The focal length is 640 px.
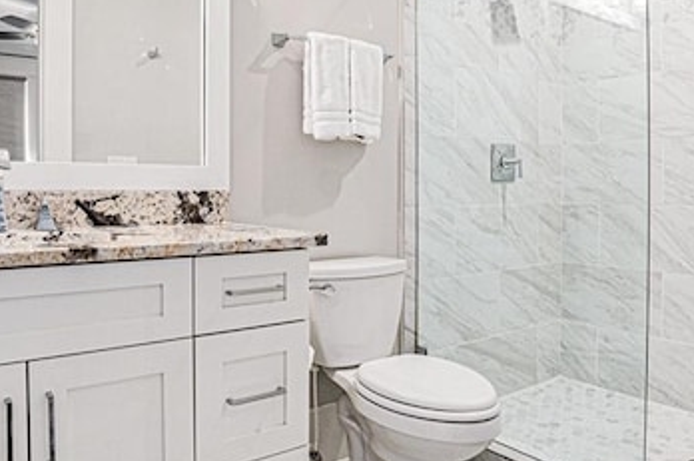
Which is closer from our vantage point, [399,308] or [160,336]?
[160,336]

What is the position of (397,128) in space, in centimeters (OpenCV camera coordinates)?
(20, -40, 244)

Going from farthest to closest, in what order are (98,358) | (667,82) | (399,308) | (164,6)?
1. (667,82)
2. (399,308)
3. (164,6)
4. (98,358)

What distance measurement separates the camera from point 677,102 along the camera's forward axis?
8.61 feet

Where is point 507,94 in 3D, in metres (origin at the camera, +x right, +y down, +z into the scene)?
(0.62, -0.53, 2.44)

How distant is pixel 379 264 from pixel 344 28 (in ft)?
2.80

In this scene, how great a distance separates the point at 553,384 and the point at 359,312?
858mm

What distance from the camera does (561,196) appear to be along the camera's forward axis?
7.73 feet

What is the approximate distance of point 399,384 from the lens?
184 centimetres

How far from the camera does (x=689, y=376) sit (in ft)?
8.67

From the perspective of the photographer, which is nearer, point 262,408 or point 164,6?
point 262,408

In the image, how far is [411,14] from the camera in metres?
2.43

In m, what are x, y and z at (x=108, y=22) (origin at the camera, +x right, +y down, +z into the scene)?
(-0.66, -0.58, 1.77)

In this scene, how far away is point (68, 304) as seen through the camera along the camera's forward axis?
1236 mm

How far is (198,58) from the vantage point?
75.0 inches

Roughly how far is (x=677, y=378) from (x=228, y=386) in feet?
6.75

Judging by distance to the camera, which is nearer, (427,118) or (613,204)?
(613,204)

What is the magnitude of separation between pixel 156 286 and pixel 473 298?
57.7 inches

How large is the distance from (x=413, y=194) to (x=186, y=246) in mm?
1280

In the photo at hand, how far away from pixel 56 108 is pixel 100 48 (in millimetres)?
209

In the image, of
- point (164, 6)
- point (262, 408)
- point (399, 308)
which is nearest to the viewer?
point (262, 408)

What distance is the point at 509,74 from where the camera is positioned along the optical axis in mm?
2429

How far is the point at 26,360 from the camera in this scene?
120cm
